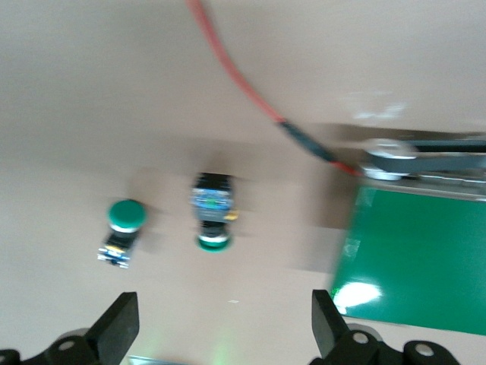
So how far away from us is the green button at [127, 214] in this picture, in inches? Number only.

12.3

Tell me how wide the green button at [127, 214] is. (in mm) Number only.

38

